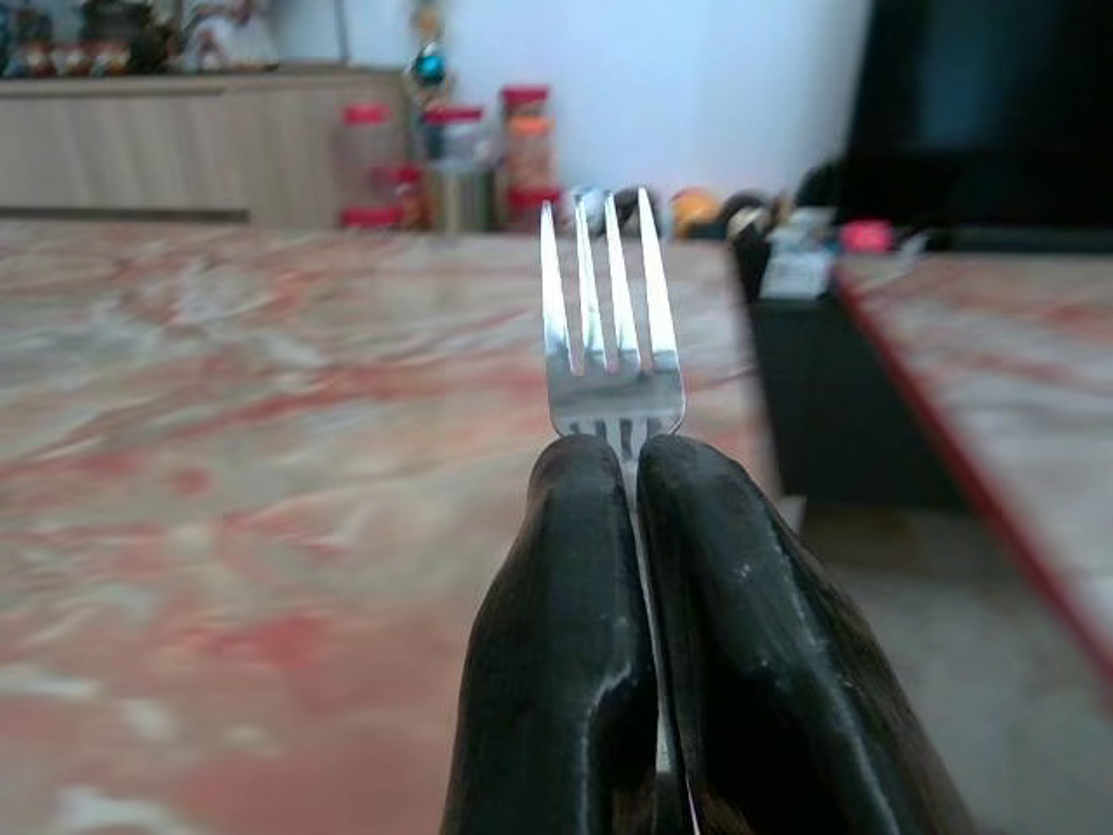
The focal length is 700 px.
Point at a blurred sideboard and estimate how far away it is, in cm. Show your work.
Location: (190, 141)
Edge pixels: (200, 75), (200, 214)
Size in the image = 214 − 75 = 139 px
Actual size ≈ 18.5 cm
Distance = focal length × actual size ÷ size in the image = 700 × 18.5 ÷ 139 = 93.2 cm
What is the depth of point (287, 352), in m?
0.475
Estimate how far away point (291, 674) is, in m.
0.223
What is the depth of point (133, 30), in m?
1.030
